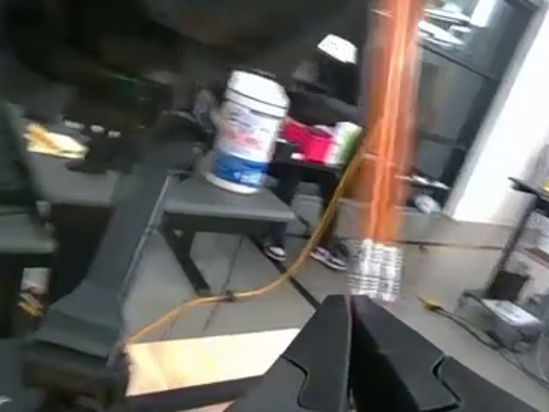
Depth check: is the surface at (72, 12) in front of the surface at (414, 302) from the camera's point of view? True or false?
Answer: true
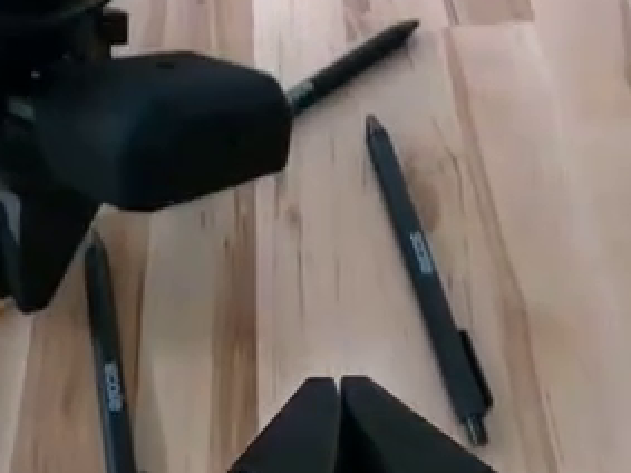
Depth check: is the surface at (373, 85) in front of the surface at (342, 469) from the camera's point of view? True or false?
Answer: false
